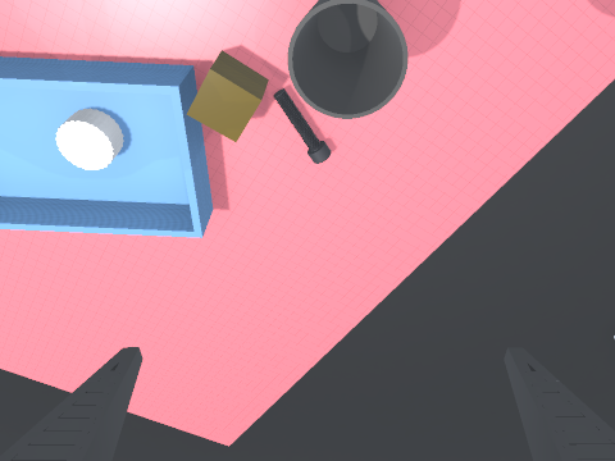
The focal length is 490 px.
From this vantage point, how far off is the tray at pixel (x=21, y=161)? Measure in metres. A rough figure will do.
It's 0.47 meters away.
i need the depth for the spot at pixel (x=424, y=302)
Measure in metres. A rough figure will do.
1.63 meters from the camera.
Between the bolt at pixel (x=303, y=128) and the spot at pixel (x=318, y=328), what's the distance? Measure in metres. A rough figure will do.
Approximately 0.27 meters.
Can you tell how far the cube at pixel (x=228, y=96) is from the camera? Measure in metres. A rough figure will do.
Approximately 0.37 meters.
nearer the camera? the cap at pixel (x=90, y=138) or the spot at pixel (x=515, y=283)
I'd say the cap at pixel (x=90, y=138).
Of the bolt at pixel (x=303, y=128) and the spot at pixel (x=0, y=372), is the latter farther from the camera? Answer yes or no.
yes
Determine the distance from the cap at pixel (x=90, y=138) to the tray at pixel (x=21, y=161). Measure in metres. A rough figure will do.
I'd say 0.10 meters.
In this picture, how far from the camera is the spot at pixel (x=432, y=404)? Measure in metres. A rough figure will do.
Approximately 1.99 meters.
